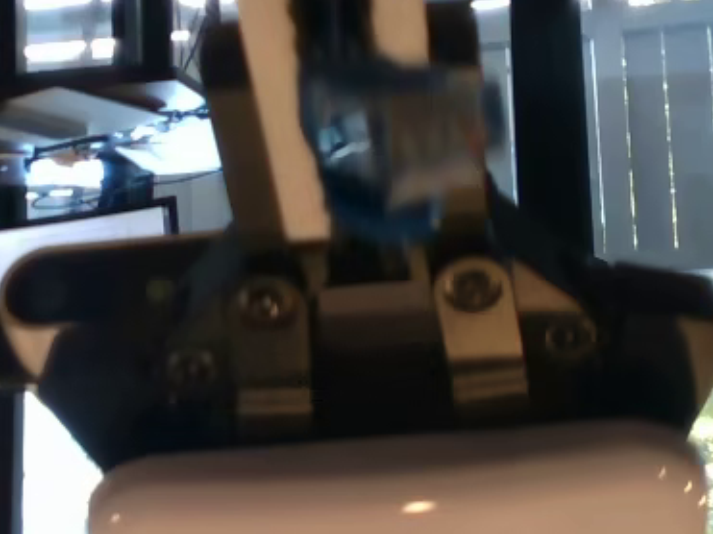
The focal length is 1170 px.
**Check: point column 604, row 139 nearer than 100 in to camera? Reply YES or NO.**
NO

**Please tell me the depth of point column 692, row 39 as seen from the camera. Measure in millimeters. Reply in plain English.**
The range from the camera to point column 692, row 39 is 3180 mm.

